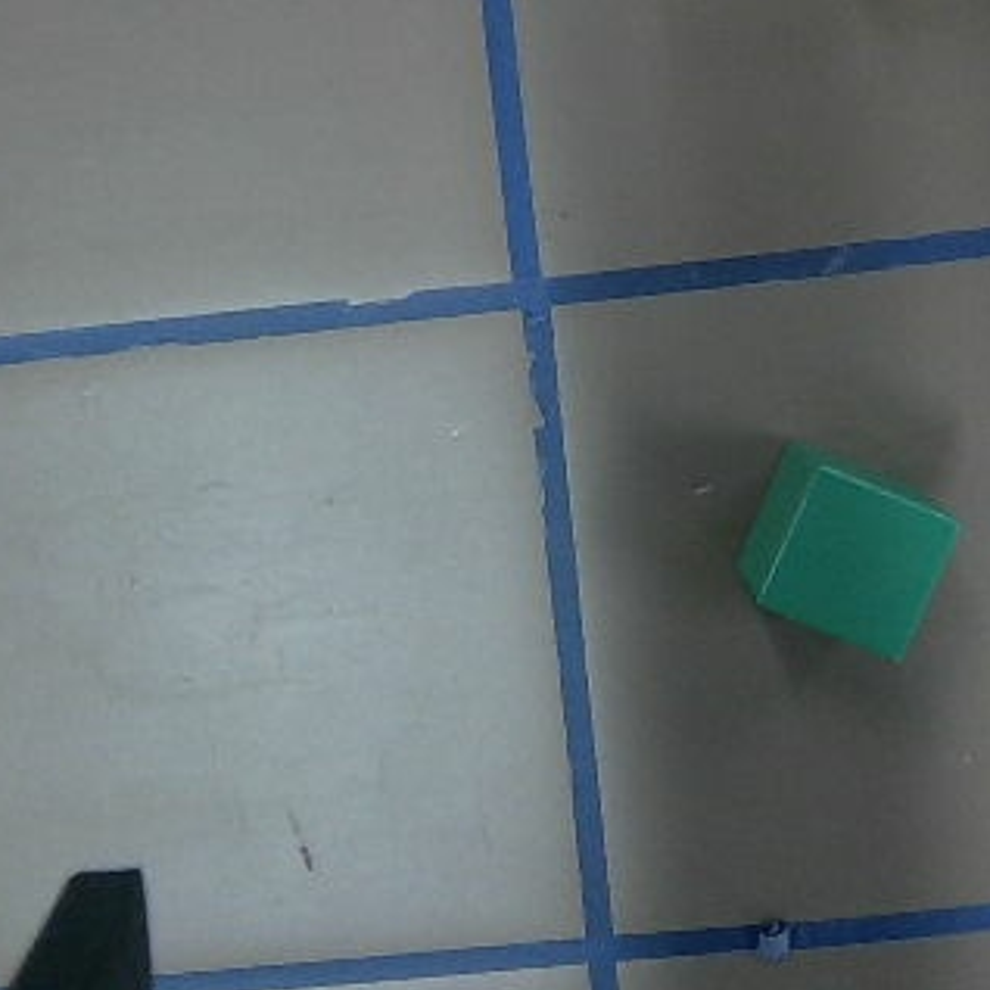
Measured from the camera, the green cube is 449 mm away.
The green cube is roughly 58 mm across.
